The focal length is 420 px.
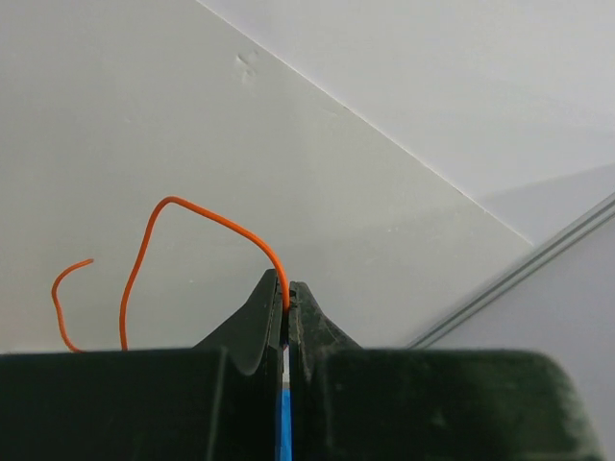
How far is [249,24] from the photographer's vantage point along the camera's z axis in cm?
40.4

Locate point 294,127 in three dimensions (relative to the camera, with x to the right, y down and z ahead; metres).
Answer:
(-0.016, -0.126, 0.507)

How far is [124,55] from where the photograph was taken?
0.383m

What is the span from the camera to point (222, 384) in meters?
0.037

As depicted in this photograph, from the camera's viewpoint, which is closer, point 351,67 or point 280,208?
point 351,67

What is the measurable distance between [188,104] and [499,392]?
0.455 m

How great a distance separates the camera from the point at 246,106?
46.4 centimetres

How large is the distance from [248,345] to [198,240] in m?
0.525

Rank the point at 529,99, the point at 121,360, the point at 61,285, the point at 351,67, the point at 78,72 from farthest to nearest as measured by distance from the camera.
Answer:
the point at 529,99 > the point at 61,285 > the point at 351,67 > the point at 78,72 > the point at 121,360

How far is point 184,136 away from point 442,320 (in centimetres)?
85.4

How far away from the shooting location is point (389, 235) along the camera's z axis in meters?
0.734

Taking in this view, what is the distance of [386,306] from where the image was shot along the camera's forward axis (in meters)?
0.924

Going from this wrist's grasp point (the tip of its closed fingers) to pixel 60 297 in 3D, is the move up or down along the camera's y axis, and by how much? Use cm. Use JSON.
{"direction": "down", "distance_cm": 7.5}

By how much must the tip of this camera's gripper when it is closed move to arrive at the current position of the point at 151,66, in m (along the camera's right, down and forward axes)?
(-0.145, -0.179, 0.250)

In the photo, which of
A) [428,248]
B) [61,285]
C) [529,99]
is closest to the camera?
[61,285]

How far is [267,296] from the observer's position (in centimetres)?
11.4

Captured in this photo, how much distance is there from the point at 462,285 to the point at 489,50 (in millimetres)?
593

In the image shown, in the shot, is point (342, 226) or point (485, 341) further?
point (485, 341)

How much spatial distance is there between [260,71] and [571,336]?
0.857 metres

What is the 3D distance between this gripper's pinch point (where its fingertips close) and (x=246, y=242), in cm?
48.0

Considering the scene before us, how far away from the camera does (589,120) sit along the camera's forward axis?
26.99 inches

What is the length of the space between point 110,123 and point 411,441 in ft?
1.525

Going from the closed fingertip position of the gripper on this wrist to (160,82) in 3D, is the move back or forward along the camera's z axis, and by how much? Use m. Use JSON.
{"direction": "forward", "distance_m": 0.264}

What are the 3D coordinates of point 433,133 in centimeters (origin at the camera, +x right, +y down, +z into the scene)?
(17.8, -13.7, 59.3)

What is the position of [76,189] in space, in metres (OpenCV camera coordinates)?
(-0.263, -0.046, 0.462)

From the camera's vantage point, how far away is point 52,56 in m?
0.362

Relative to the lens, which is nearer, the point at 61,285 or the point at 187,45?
the point at 187,45
